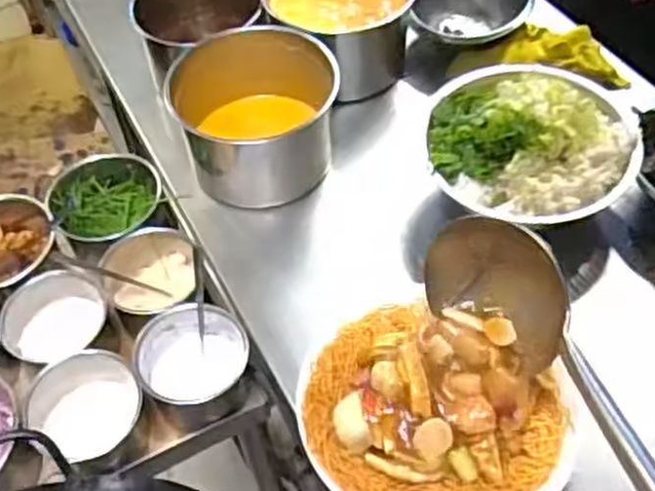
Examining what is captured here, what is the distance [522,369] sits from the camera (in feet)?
2.140

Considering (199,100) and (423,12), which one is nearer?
(199,100)

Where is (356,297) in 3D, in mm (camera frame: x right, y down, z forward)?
(32, 59, 871)

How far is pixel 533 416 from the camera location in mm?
688

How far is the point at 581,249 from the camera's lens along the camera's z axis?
864mm

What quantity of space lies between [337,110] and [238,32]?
0.664ft

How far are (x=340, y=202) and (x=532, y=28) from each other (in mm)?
352

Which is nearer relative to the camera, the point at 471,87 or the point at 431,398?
the point at 431,398

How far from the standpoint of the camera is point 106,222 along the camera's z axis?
0.964 m

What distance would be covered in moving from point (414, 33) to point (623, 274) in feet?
1.452

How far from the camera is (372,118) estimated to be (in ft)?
3.363

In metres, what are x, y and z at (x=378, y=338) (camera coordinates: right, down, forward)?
(0.047, 0.087, 0.718)

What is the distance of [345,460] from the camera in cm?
66.7

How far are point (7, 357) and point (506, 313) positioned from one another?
0.556 m

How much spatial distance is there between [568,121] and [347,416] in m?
0.392

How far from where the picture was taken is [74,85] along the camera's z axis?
2.225 meters

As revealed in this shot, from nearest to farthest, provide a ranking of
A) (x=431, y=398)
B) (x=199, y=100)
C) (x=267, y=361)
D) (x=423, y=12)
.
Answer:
(x=431, y=398) < (x=267, y=361) < (x=199, y=100) < (x=423, y=12)

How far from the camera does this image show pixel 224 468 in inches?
53.62

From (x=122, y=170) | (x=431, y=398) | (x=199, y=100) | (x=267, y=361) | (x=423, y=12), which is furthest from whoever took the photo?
(x=423, y=12)

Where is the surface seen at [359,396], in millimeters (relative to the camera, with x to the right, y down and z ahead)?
(28, 137, 697)

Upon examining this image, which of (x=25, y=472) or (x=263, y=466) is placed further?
(x=263, y=466)

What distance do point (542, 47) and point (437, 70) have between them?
0.455ft

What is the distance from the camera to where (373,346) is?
0.730m
